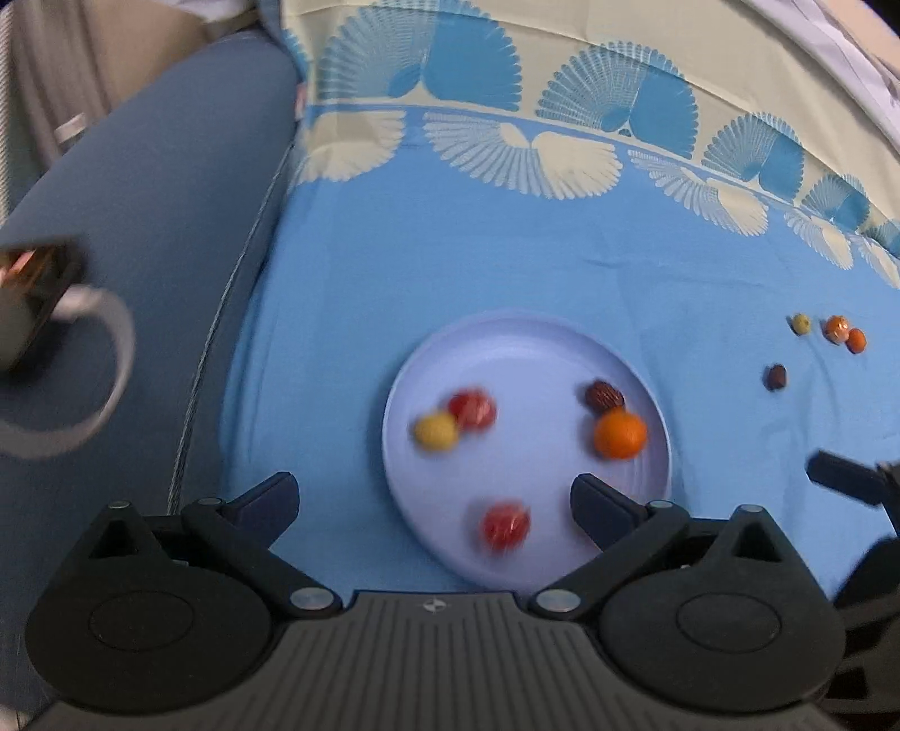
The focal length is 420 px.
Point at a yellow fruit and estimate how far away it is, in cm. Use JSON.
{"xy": [435, 431], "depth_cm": 26.1}
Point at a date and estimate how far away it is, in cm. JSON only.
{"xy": [777, 377], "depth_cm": 32.2}
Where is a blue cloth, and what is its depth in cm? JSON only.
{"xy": [507, 270], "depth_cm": 37.7}
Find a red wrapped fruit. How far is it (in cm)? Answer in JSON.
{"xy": [505, 526], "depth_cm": 22.9}
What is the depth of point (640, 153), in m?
0.52
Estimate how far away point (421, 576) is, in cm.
23.0
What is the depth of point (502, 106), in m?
0.48
